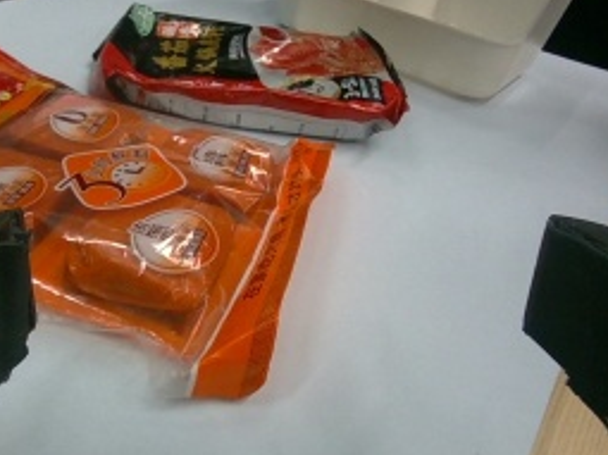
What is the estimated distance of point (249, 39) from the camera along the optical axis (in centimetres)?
38.6

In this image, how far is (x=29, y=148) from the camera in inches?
9.28

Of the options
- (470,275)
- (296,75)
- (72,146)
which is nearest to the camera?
(72,146)

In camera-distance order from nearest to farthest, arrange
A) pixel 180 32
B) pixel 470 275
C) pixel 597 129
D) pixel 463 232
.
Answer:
1. pixel 470 275
2. pixel 463 232
3. pixel 180 32
4. pixel 597 129

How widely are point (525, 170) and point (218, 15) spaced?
1.030 feet

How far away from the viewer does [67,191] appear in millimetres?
212

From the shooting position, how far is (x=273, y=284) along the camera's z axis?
19.8 centimetres

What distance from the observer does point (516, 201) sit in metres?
0.33

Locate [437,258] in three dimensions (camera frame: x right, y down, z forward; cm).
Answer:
(6.5, 1.5, 27.0)

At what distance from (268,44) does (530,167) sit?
0.20m

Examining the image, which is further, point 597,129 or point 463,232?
point 597,129

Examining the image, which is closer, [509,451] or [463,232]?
[509,451]

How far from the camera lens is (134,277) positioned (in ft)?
0.62

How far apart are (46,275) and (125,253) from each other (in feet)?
0.11

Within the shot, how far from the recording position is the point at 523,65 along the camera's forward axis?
453 millimetres

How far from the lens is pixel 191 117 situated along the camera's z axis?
1.043ft

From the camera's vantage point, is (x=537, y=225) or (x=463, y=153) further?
(x=463, y=153)

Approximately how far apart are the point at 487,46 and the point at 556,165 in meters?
0.10

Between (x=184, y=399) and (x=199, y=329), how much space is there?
2.5 cm

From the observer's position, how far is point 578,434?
214 mm

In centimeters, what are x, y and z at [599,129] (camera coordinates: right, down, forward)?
(22.9, -7.7, 43.8)

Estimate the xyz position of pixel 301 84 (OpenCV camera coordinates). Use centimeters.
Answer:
(-0.2, -9.2, 33.3)

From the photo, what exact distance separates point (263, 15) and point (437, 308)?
384 millimetres
